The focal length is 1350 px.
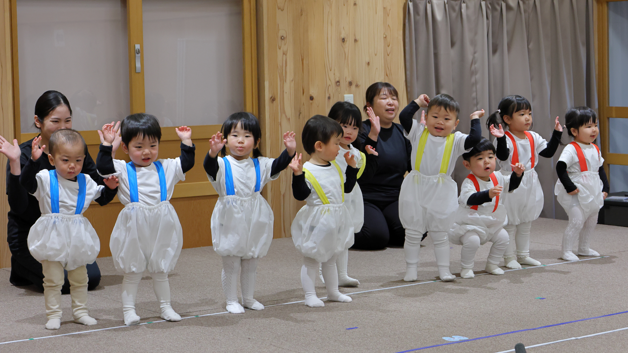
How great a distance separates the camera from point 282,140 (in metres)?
9.84

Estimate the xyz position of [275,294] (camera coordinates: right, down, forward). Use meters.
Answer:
(-0.19, 0.57, 6.57)

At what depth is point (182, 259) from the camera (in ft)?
27.7

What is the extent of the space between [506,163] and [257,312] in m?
2.16

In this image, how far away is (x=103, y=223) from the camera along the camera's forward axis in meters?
8.70

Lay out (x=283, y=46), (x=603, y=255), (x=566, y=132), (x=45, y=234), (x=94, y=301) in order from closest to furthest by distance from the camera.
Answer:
(x=45, y=234), (x=94, y=301), (x=603, y=255), (x=283, y=46), (x=566, y=132)

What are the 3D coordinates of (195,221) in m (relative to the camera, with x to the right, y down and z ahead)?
(-0.81, 0.31, 9.31)

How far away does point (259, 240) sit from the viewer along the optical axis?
577 cm

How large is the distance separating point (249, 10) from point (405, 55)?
5.02ft

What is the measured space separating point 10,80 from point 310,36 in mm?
2682

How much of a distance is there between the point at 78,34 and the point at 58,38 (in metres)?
0.16

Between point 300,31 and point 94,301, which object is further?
point 300,31

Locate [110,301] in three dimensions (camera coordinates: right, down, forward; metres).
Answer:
(-0.97, 0.59, 6.42)

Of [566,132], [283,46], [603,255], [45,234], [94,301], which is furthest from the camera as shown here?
[566,132]

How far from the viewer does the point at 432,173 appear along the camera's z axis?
267 inches

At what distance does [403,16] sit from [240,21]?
148cm

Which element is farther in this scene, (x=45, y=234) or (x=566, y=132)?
(x=566, y=132)

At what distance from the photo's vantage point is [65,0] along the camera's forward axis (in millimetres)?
8477

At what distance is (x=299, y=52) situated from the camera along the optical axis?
987cm

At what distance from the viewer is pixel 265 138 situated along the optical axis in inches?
382

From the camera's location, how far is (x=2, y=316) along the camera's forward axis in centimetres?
593

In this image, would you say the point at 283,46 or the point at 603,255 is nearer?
the point at 603,255

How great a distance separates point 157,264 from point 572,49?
6.77 m
